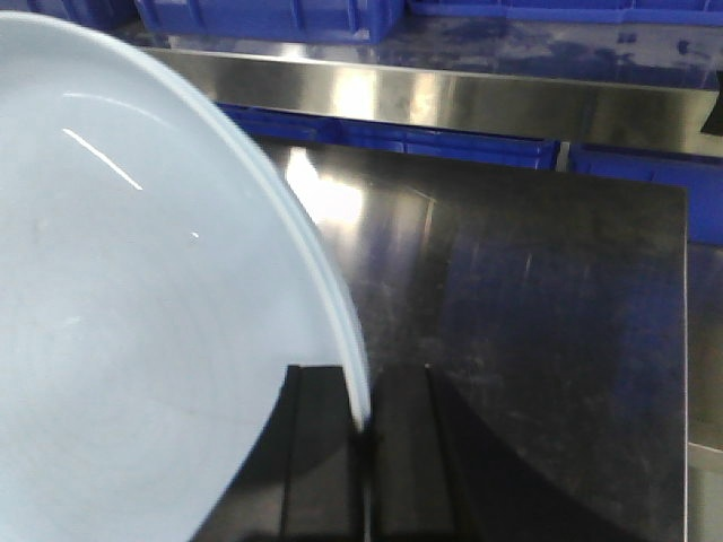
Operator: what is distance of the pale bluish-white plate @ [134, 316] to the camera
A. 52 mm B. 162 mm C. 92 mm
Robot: B.
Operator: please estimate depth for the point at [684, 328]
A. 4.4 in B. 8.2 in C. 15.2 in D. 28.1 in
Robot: C.
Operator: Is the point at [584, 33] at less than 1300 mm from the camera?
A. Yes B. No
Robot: A.
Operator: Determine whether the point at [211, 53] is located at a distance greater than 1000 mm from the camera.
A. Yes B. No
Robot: B.
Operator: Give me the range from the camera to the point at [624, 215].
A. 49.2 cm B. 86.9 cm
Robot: A.
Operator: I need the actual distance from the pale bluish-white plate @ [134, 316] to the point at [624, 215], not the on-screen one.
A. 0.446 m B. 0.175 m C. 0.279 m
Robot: A.
